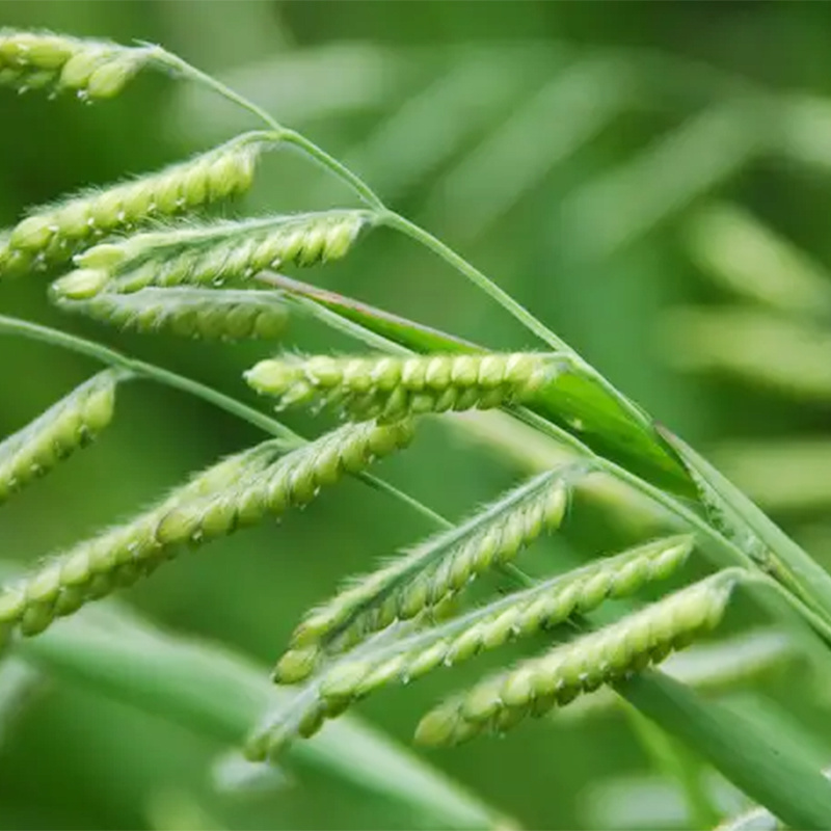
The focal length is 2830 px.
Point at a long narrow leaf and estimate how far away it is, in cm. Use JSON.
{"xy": [553, 403], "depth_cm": 30.0}
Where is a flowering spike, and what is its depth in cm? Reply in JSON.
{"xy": [403, 381], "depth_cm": 26.8}
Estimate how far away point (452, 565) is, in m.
0.28
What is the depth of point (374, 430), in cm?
28.2
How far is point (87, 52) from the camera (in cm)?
28.8
